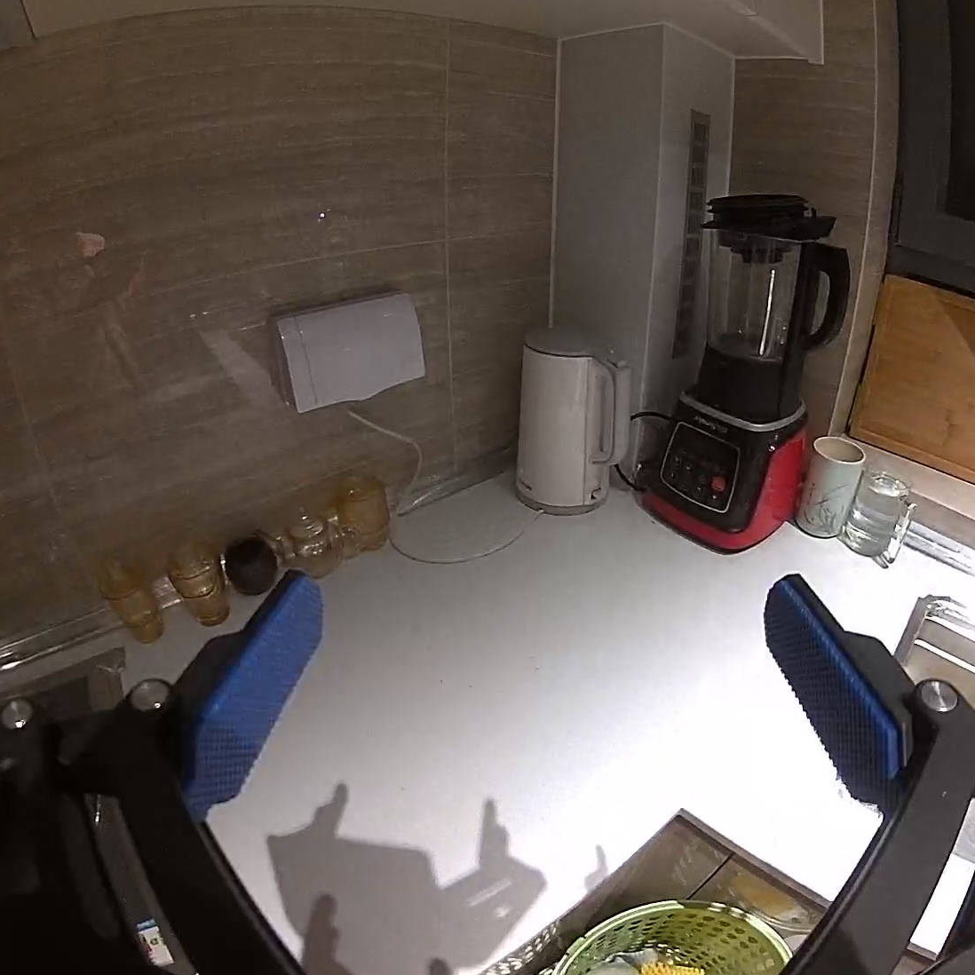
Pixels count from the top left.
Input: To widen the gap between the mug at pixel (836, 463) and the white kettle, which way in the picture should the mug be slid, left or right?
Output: right
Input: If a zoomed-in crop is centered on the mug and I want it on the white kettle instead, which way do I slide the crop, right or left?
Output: left
